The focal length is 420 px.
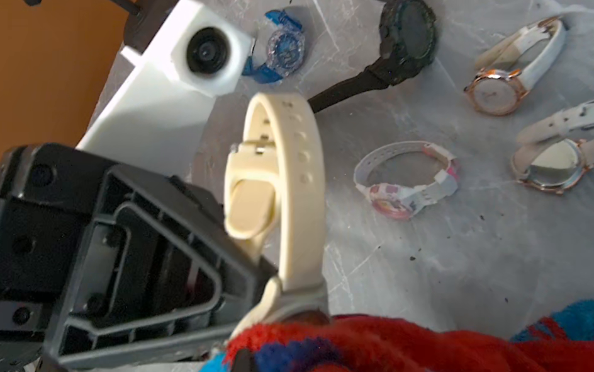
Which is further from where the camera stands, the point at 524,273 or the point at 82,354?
the point at 524,273

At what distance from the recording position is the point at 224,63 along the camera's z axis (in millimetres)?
185

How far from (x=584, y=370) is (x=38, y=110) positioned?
2.473ft

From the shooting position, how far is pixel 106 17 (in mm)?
719

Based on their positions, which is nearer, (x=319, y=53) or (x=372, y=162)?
(x=372, y=162)

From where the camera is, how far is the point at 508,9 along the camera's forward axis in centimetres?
28.2

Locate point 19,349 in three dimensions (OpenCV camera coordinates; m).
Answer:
(-0.105, 0.057, 0.169)

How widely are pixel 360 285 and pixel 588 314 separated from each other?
137 millimetres

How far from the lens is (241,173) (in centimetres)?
13.2

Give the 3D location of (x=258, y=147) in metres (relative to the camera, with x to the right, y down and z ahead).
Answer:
(-0.012, -0.012, 0.129)

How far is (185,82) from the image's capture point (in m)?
0.176

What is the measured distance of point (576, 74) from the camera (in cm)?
24.6

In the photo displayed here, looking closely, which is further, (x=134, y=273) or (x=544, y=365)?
(x=544, y=365)

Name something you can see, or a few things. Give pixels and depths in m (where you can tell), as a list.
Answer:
- cream watch (301, 188)
- black watch (407, 29): 0.283 m
- blue watch (284, 52): 0.386 m

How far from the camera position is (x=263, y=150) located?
0.419ft

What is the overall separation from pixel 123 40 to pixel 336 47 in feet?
1.478

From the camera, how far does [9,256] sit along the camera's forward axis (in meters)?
0.148

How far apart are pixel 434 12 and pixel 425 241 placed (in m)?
0.153
